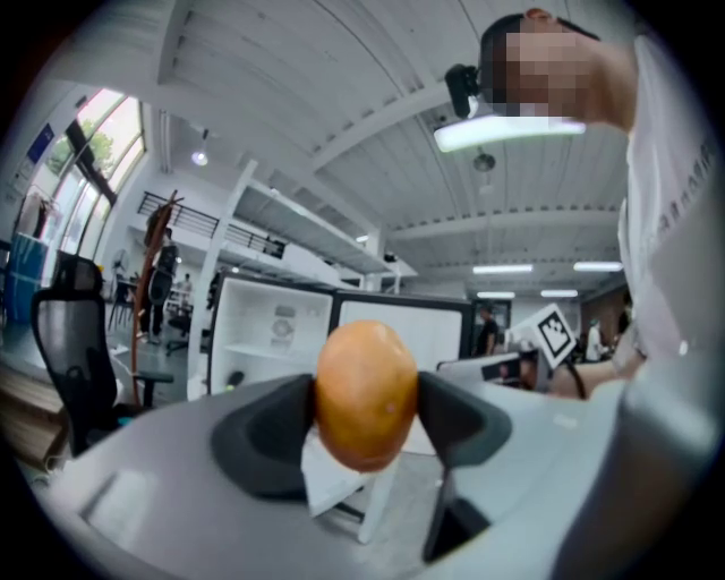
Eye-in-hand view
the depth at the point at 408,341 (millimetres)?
446
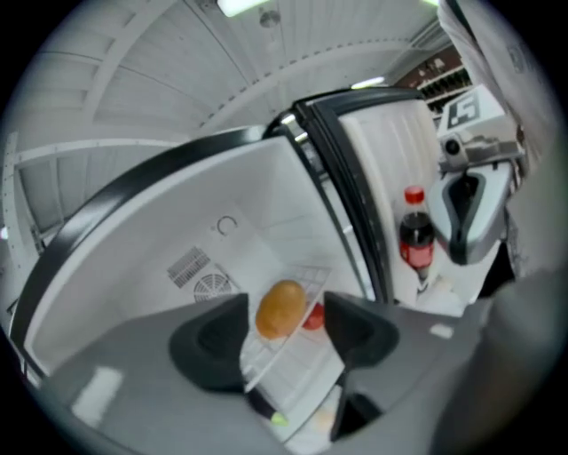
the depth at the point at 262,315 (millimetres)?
166
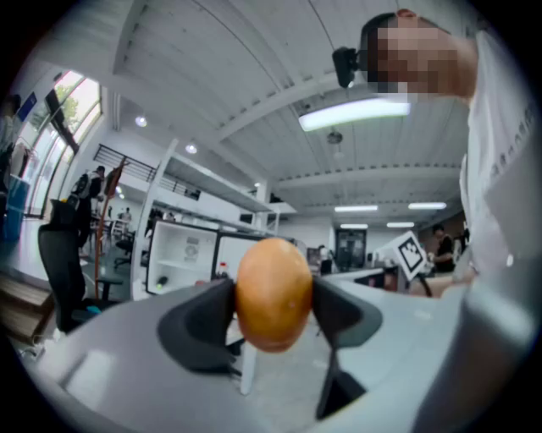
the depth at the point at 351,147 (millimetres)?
1739
